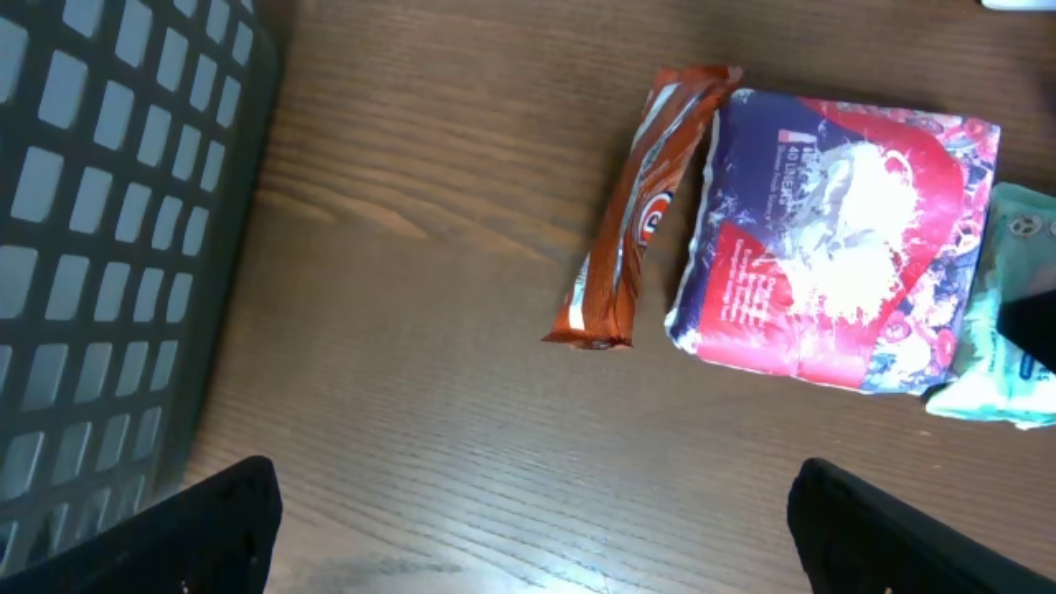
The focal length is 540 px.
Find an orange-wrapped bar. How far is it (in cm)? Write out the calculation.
Location: (641, 208)
Edges: (584, 348), (706, 67)
Apparent span = √((706 - 584)² + (348 - 67)²) = 306 px
Physical span ≈ 17.2 cm
Depth = focal length × physical span / apparent span = 540 × 17.2 / 306 = 30.4 cm
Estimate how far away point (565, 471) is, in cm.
30.6
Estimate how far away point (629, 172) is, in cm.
29.0
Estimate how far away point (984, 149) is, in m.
0.24
